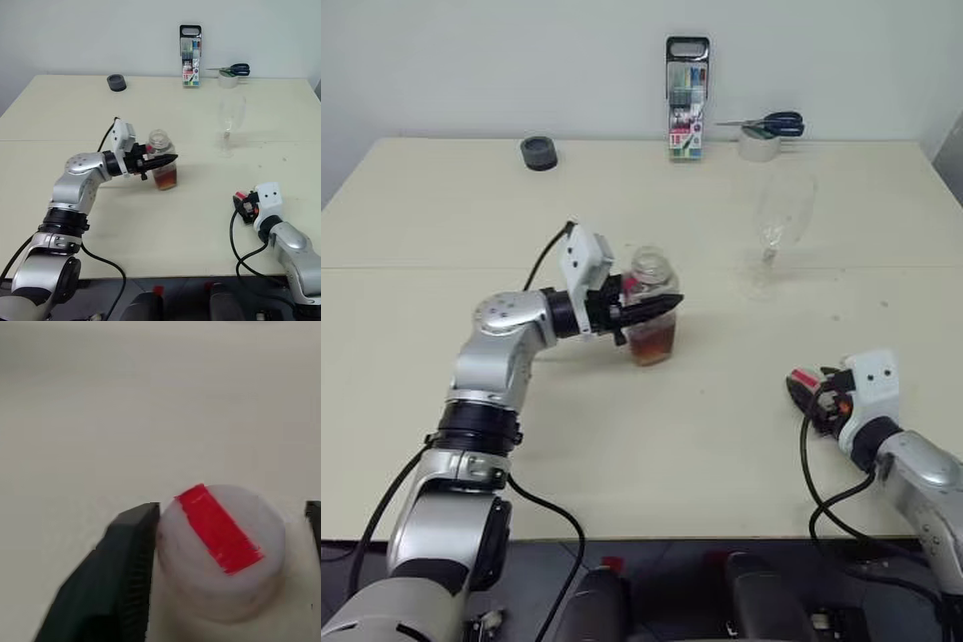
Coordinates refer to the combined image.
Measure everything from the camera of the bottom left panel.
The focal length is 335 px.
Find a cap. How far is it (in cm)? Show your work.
Position in the image: (221, 545)
Opposite edges: (221, 485), (221, 621)
Apparent size = 621 − 485 = 136 px
Actual size ≈ 3.9 cm
Distance from the camera = focal length × actual size / apparent size = 335 × 3.9 / 136 = 9.6 cm
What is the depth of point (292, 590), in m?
0.099
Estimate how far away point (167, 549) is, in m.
0.096
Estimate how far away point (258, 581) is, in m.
0.085
